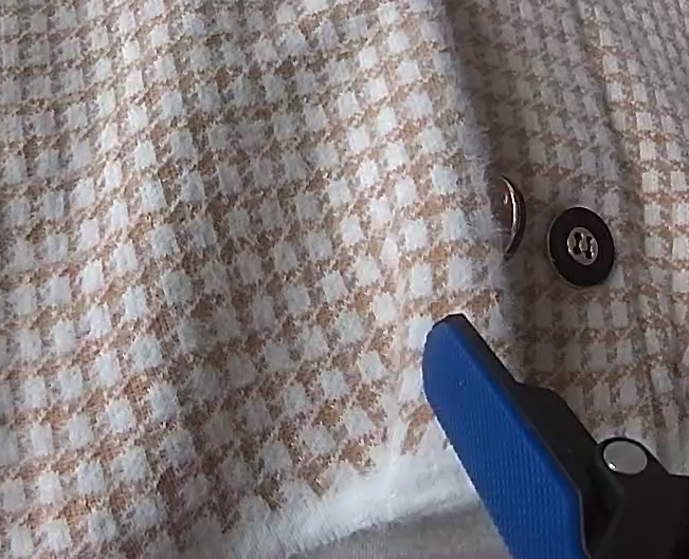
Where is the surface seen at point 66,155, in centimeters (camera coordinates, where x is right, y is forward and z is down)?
(-8.4, 18.1, -3.7)

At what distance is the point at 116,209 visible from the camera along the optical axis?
0.173 metres

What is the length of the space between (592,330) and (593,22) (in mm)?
134

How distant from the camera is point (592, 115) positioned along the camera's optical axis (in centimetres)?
22.9

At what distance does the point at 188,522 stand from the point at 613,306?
143 mm

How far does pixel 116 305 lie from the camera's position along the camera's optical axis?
16.4 cm

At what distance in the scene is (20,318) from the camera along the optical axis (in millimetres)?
164

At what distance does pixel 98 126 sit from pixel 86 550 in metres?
0.124

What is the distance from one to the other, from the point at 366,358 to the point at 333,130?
6.9cm

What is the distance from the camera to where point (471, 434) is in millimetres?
102

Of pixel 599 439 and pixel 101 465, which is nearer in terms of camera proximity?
pixel 101 465

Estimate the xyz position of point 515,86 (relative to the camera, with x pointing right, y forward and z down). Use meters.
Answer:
(0.064, 0.222, -0.065)

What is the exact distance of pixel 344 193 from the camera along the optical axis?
18.9 centimetres

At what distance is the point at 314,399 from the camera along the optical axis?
173 mm

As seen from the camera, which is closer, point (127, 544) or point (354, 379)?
point (127, 544)

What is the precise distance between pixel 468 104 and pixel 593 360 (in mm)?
88

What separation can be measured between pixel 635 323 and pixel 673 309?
24 mm

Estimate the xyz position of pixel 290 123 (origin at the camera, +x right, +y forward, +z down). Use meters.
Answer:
(-0.016, 0.192, -0.047)

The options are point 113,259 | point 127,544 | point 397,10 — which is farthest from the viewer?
point 397,10

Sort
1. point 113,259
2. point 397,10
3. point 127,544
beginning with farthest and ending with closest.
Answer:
point 397,10 → point 113,259 → point 127,544

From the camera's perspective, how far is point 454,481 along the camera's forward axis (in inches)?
6.31

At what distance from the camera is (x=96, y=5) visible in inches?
7.66

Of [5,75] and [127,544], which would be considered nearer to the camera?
[127,544]
